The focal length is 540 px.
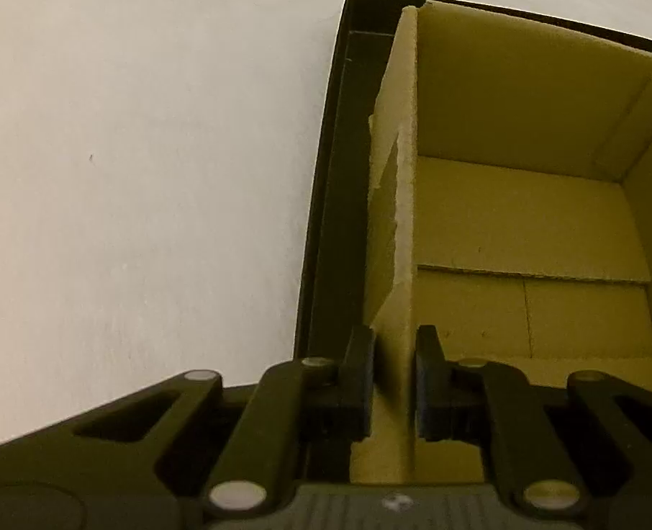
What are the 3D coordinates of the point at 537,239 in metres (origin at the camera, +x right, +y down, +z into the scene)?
(0.106, -0.012, 0.256)

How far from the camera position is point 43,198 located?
0.28 m

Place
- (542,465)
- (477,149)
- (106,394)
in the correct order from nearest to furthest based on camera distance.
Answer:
1. (542,465)
2. (106,394)
3. (477,149)

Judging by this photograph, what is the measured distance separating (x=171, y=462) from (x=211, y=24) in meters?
0.34

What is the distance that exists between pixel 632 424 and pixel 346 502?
0.04m

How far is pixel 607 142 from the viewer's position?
9.90 inches

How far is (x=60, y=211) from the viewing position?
274 millimetres

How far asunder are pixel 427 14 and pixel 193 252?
158 mm

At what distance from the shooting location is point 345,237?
0.887 feet

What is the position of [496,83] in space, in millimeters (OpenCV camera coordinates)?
(79, -84, 232)

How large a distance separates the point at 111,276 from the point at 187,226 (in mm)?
48

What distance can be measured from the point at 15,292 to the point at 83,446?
0.735 ft

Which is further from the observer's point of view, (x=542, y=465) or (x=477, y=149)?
(x=477, y=149)

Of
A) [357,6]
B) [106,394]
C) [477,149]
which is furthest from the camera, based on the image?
[357,6]

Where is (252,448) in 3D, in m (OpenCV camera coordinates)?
(-0.011, 0.026, 0.073)

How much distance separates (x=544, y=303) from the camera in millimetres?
243

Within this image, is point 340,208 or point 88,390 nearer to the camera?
point 88,390

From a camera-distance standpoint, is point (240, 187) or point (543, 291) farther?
point (240, 187)

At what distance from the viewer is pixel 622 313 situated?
241 millimetres

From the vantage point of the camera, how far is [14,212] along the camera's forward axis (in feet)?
0.90

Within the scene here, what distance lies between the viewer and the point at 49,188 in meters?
0.28

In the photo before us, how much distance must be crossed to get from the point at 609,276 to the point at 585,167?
65mm

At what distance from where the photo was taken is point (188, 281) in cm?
25.9
